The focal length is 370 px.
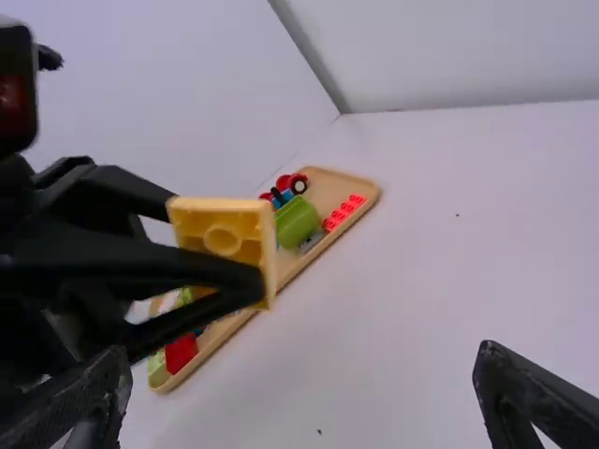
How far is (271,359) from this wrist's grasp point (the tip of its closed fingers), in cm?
28.6

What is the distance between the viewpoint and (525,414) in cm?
7.3

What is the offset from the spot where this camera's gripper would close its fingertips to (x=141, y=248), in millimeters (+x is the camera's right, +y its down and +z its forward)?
(-55, -28, 31)

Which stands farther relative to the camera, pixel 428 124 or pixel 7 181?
pixel 428 124

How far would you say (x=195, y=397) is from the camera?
392 millimetres

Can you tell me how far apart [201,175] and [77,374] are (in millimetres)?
702

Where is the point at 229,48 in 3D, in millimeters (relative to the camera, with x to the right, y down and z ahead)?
(-140, -356, 718)

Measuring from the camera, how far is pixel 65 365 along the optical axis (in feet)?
0.454

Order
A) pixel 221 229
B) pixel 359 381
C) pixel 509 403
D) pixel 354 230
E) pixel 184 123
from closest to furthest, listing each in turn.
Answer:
pixel 509 403
pixel 221 229
pixel 359 381
pixel 354 230
pixel 184 123

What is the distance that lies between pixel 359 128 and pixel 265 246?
625 mm

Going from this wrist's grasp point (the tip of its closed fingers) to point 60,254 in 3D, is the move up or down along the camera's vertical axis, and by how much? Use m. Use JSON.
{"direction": "up", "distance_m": 0.026}

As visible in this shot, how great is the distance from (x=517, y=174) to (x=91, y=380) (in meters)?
0.379

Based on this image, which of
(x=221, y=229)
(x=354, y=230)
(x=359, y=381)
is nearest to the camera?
(x=221, y=229)

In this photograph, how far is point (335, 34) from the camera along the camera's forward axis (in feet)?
2.237

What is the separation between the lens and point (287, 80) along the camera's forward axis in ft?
2.561

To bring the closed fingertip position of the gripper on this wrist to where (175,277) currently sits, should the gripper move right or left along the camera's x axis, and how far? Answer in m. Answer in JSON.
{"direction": "left", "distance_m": 0.043}

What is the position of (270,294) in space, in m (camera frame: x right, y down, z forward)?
(-0.011, 0.024, 0.134)

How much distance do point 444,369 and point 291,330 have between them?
6.65 inches

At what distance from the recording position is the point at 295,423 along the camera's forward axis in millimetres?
290

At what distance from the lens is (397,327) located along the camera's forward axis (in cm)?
29.9

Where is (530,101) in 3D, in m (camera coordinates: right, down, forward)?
(0.286, -0.159, 0.453)

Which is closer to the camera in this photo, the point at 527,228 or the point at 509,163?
the point at 527,228

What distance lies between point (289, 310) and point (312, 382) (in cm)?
10.7

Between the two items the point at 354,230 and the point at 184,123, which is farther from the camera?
the point at 184,123

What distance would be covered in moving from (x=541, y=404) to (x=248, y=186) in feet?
2.460

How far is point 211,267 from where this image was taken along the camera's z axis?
0.410 ft

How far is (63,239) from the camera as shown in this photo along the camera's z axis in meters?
0.121
